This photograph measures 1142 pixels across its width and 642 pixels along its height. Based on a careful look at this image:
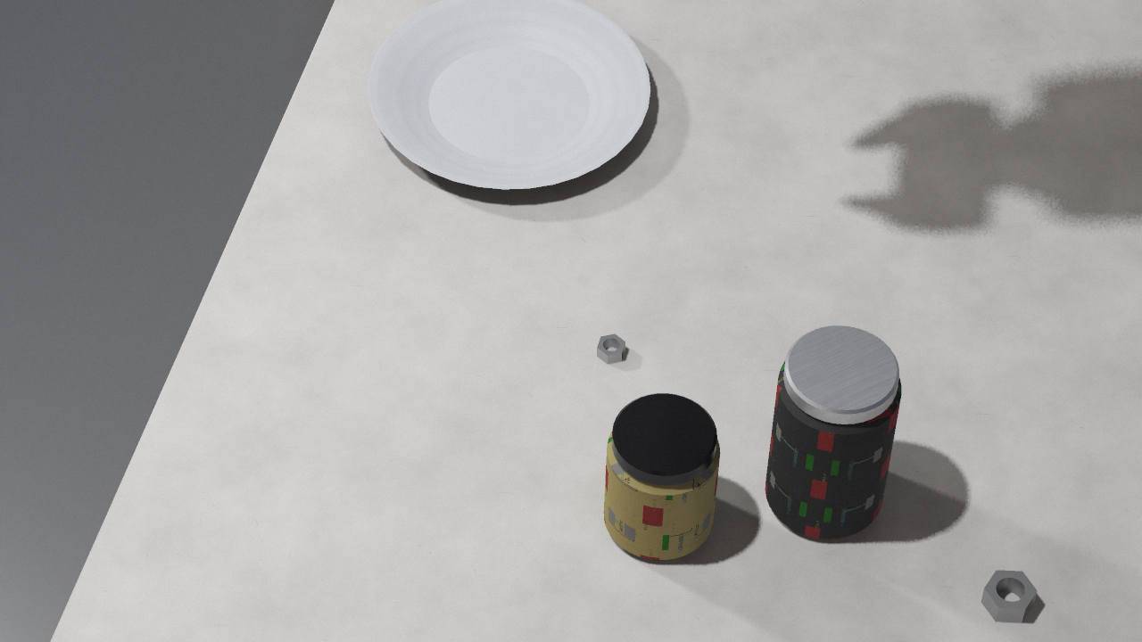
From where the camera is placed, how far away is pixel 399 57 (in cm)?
229.1

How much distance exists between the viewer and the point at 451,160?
2226 mm

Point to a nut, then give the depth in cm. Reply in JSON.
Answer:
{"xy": [1013, 586], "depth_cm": 197.8}

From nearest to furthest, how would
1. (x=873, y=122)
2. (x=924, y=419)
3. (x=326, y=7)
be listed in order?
(x=924, y=419) → (x=873, y=122) → (x=326, y=7)

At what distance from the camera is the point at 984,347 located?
6.984 feet

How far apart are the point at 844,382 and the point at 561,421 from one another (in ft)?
0.826

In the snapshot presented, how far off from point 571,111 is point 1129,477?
541 mm

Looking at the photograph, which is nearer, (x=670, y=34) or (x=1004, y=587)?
(x=1004, y=587)

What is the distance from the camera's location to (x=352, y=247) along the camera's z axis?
7.154ft

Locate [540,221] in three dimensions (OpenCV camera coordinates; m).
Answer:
(-0.024, -0.077, 2.202)

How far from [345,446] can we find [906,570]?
1.357 ft

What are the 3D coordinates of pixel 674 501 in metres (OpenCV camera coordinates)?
(0.071, 0.124, 1.937)

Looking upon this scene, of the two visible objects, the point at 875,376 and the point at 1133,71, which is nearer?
the point at 875,376

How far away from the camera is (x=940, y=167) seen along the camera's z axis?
2248 millimetres

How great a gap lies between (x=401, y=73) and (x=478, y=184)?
0.145 m

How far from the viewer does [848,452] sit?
1.927 meters

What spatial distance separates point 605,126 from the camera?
2.255 meters

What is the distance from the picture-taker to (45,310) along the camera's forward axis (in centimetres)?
291.9
